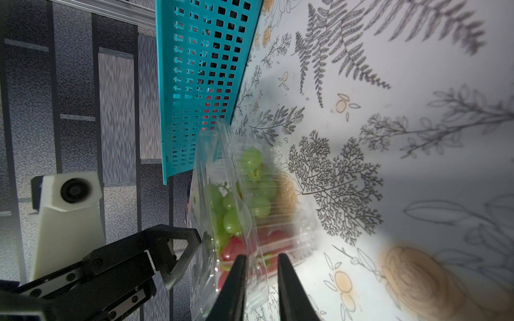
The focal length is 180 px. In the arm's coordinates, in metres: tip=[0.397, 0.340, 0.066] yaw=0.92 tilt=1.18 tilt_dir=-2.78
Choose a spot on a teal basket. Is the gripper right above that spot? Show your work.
Teal basket: pixel (206, 31)
Spot straight below the gripper: (334, 246)
Gap right in the picture ≈ -0.111 m
Gap up in the picture ≈ 0.189 m
Picture right, in the arm's axes = (cos(yaw), sin(yaw)) = (cos(0.92), sin(0.92)) = (0.606, 0.796)
Picture up, in the arm's axes = (-sin(yaw), cos(yaw)) = (-0.796, 0.606)
Move = gap right × picture right + gap up × picture up = -0.111 × (0.606, 0.796) + 0.189 × (-0.796, 0.606) = (-0.218, 0.026) m
New position = tip + move = (0.397, 0.340) + (-0.218, 0.026) = (0.179, 0.366) m
Distance to move = √((-0.218)² + 0.026²) = 0.220 m
Lined up (within 0.02 m)? 0.220 ≥ 0.02, so no
